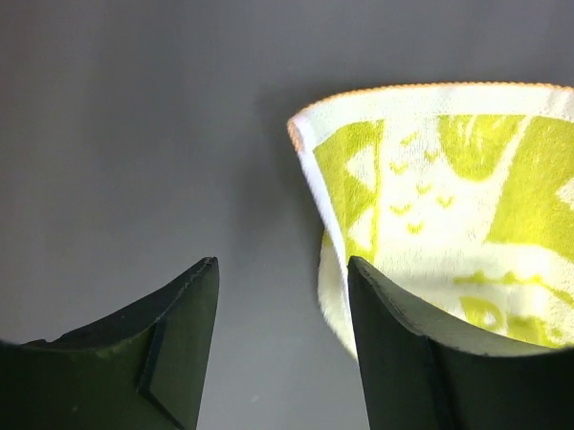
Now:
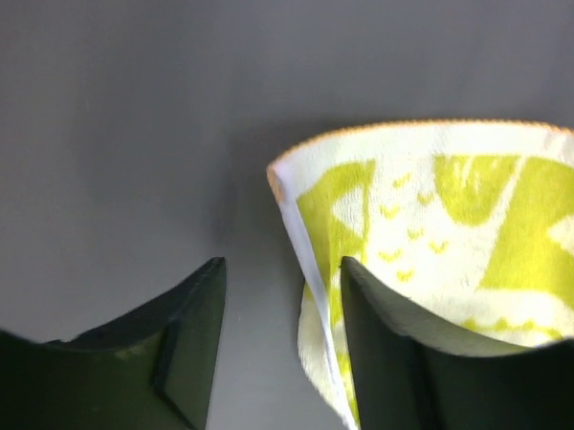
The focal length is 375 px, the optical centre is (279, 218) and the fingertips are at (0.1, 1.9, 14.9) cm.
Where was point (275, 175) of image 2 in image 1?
[294, 128]
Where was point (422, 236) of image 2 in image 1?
[430, 191]
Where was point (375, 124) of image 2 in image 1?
[382, 86]
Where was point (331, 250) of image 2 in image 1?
[346, 203]
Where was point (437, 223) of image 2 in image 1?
[443, 178]
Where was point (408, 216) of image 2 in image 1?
[416, 172]
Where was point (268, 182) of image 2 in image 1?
[289, 134]
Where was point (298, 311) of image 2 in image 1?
[317, 258]
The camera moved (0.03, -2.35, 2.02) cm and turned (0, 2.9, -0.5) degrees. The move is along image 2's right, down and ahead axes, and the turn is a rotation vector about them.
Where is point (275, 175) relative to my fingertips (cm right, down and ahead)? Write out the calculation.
In image 1: (294, 128)
Lens distortion: small
Corrected for the turn = (294, 128) rotated by (0, -2.9, 0.5) degrees = (276, 128)
Shift in y = 128 - 175 = -47 px
Pixels from centre = 128 - 218 = -90 px
Depth = (focal length × move down - pixels from centre × move ahead) / shift = (375 × (-2.35) - (-90) × 2.02) / (-47) = (-881.25 - (-181.8)) / (-47) = -699.45 / (-47) = 14.9 cm
Right of the camera = (x - centre x) × depth / focal length = (275 - 279) × 14.9 / 375 = -0.2 cm
Down from the camera = (y - centre y) × depth / focal length = (175 - 218) × 14.9 / 375 = -1.7 cm
From the fingertips = (right, down, depth) - fingertips = (-0.2, -1.7, 14.9) - (0.1, 1.9, 14.9) = (-0.3, -3.6, 0.0) cm
Between the fingers? no
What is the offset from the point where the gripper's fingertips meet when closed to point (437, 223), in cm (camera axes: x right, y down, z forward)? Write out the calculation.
In image 1: (443, 178)
Lens distortion: small
Corrected for the turn = (443, 178) rotated by (0, -2.9, 0.5) degrees = (421, 180)
Shift in y = 180 - 223 = -43 px
Pixels from centre = 180 - 218 = -38 px
Depth = (focal length × move down - pixels from centre × move ahead) / shift = (375 × (-2.35) - (-38) × 2.02) / (-43) = (-881.25 - (-76.76)) / (-43) = -804.49 / (-43) = 18.7 cm
Right of the camera = (x - centre x) × depth / focal length = (437 - 279) × 18.7 / 375 = 7.9 cm
Down from the camera = (y - centre y) × depth / focal length = (223 - 218) × 18.7 / 375 = 0.2 cm
From the fingertips = (right, down, depth) - fingertips = (7.9, 0.2, 18.7) - (0.1, 1.9, 14.9) = (7.8, -1.7, 3.8) cm
Between the fingers? no
